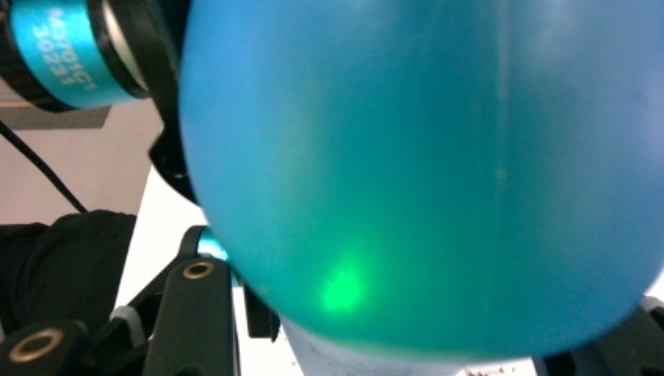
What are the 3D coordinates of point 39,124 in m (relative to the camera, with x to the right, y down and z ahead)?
(-0.861, -0.191, 0.999)

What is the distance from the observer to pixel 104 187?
871mm

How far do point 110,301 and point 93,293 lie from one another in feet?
0.066

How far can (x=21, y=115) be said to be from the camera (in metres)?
1.025

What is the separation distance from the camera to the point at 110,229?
370mm

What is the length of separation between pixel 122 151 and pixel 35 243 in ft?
2.127

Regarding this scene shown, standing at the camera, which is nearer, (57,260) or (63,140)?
(57,260)

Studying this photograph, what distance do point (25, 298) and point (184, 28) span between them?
41.6cm

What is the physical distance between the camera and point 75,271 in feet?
1.100

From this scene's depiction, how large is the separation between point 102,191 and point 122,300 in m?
0.776

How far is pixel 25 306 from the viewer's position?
12.78 inches

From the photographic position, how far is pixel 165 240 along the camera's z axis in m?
0.254

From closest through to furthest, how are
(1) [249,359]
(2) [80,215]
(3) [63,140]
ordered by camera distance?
(1) [249,359], (2) [80,215], (3) [63,140]

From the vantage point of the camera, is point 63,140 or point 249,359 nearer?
point 249,359

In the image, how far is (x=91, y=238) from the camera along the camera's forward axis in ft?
1.171

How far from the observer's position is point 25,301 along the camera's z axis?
326 mm

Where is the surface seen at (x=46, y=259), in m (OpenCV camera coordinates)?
(-0.286, 0.071, 0.340)
